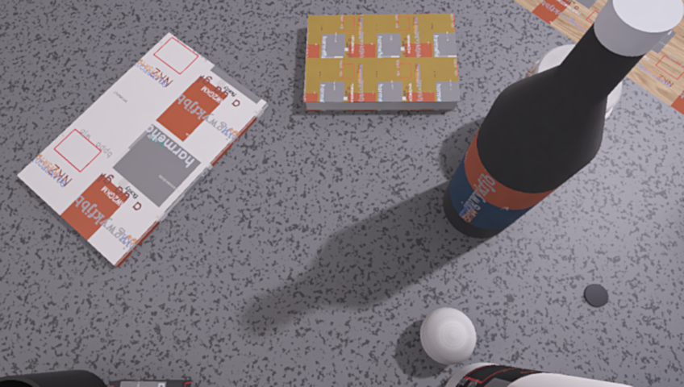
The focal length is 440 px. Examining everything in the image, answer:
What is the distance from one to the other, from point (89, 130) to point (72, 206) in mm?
94

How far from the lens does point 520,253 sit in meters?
0.46

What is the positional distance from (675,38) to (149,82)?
55.67 inches

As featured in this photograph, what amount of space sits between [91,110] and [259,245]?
0.26 meters

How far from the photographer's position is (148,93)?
1.747ft

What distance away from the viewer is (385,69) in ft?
1.69

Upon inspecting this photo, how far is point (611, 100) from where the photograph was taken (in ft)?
1.28

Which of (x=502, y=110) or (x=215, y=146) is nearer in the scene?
(x=502, y=110)

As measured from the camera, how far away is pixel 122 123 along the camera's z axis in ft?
1.71

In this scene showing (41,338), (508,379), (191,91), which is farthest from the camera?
(191,91)

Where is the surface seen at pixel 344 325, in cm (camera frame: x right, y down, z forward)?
(0.2, 13.3, 44.8)

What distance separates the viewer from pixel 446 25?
0.53 m

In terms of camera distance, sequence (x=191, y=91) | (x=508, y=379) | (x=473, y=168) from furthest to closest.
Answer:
(x=191, y=91) > (x=473, y=168) > (x=508, y=379)

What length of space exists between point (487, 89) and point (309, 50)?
216 mm

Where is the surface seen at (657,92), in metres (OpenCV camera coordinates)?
(0.857, -0.275, 1.208)

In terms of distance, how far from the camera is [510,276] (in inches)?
17.97

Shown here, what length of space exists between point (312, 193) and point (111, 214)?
22.0 cm

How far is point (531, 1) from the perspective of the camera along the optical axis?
1.32m

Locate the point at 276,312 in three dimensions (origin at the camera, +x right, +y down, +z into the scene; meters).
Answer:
(-0.067, 0.122, 0.454)

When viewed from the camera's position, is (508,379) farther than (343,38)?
No

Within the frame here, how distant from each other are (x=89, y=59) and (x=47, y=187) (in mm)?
176

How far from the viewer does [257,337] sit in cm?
44.7
